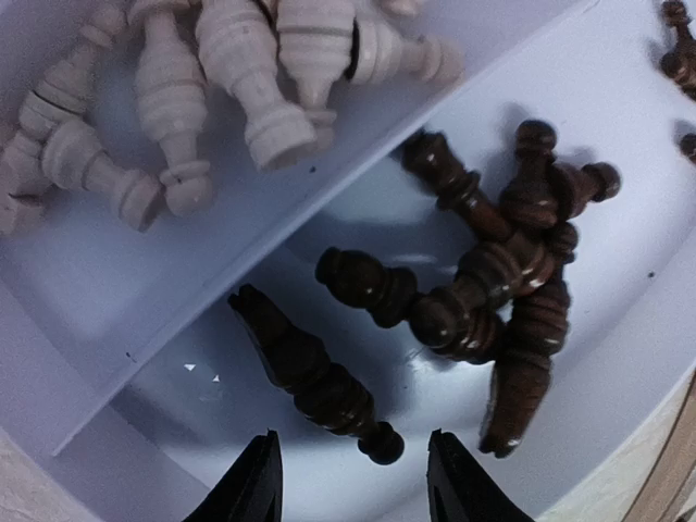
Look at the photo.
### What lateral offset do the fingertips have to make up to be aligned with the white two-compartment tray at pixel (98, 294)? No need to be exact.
Left: 3in

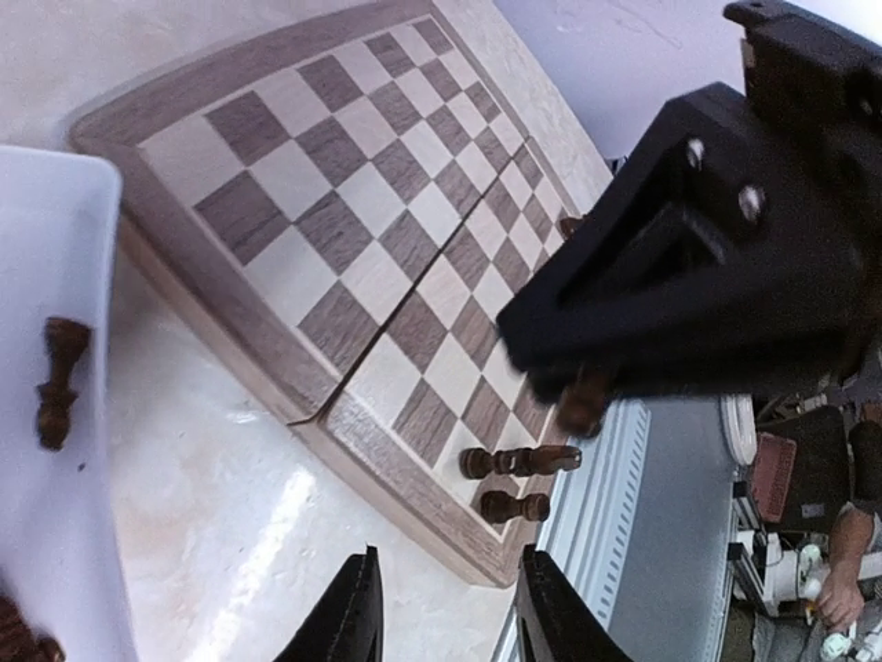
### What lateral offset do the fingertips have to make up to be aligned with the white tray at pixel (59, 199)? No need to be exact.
Left: 5in

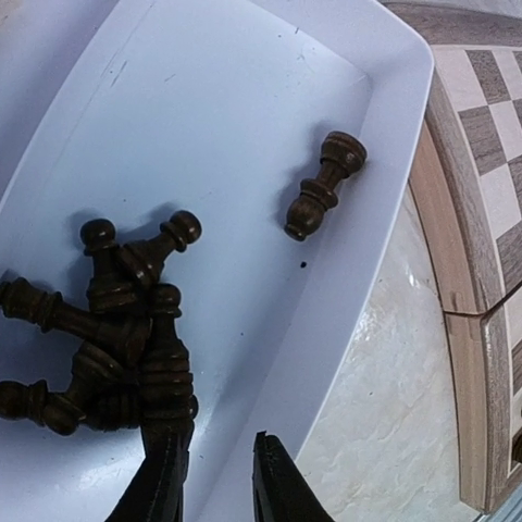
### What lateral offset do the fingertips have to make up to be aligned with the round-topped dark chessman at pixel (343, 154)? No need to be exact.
Right: 2in

